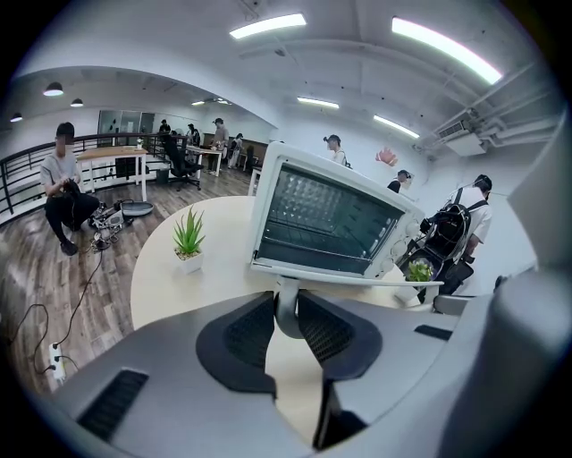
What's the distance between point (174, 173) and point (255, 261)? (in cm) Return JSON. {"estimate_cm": 279.1}
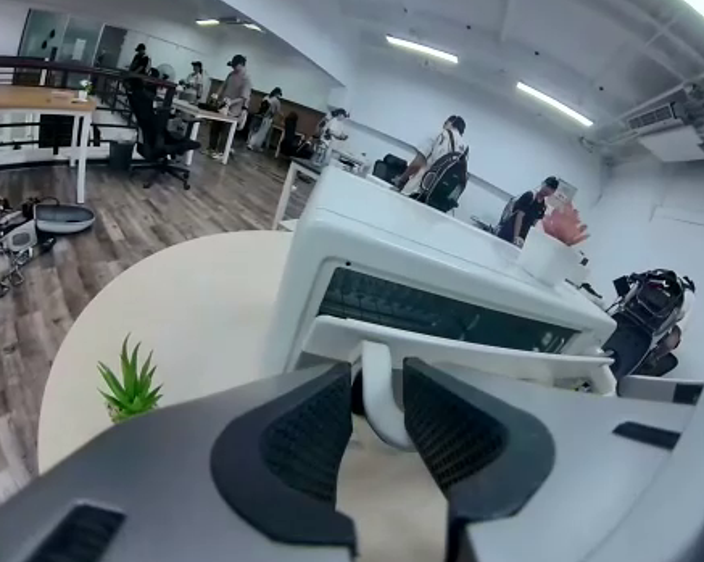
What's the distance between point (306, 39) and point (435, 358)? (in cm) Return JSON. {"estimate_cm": 474.7}
